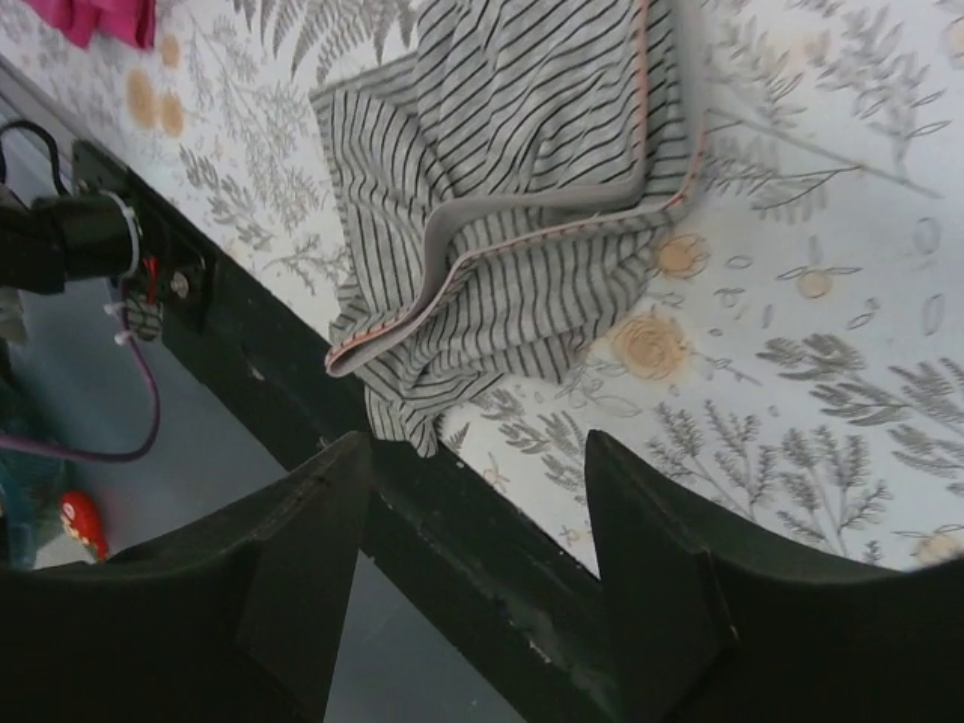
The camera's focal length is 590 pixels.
- L/R offset from the jaws to the striped cloth at (514, 161): 0.5 inches to the right
- the fabric at (68, 21) side relative to gripper (left/right): left
- remaining TCP advance to the striped cloth at (514, 161): 5.3 inches
- sensor-to-fabric at (68, 21) distance: 15.2 inches
